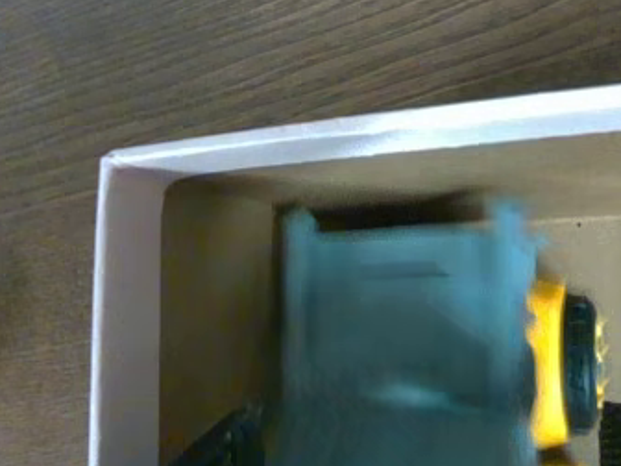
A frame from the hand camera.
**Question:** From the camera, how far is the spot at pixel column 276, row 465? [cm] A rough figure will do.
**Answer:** 12 cm

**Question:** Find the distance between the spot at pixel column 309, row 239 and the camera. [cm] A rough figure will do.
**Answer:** 12 cm

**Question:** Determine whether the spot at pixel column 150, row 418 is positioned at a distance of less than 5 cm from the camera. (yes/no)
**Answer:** No

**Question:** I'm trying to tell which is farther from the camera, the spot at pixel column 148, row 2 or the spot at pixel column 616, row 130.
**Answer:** The spot at pixel column 148, row 2

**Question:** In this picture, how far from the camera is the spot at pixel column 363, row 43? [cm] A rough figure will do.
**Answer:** 20 cm

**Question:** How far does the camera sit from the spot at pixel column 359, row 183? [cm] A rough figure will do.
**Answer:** 10 cm

